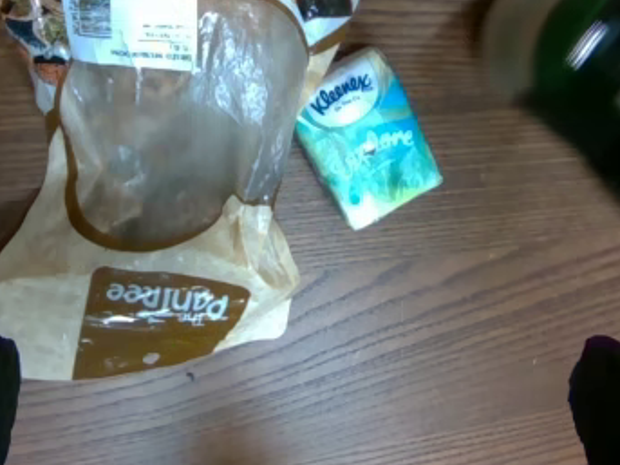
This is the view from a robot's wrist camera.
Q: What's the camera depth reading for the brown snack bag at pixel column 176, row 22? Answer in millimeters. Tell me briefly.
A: Around 222 millimeters.
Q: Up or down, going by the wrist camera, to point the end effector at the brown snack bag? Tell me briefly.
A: Up.
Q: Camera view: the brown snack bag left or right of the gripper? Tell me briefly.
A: Left, no doubt.
